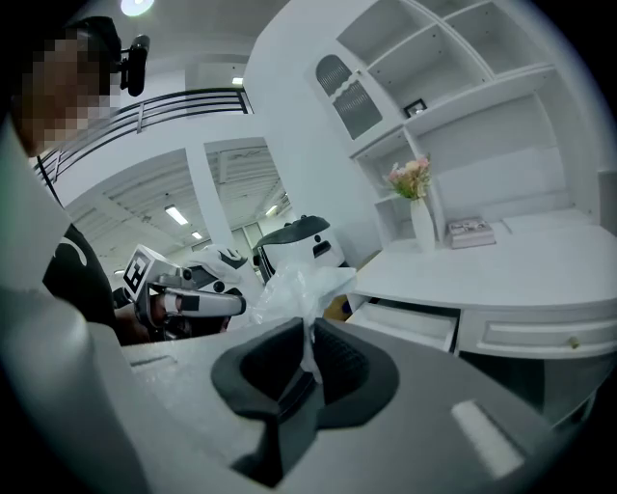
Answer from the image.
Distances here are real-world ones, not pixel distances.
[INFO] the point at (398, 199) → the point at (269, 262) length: 0.986 m.
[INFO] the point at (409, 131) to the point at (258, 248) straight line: 1.167 m.
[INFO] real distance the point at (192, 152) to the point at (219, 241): 1.105 m.
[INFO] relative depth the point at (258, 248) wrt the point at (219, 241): -0.266 m.
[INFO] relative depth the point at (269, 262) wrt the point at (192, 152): -0.160 m.
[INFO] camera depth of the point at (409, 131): 0.437 m.
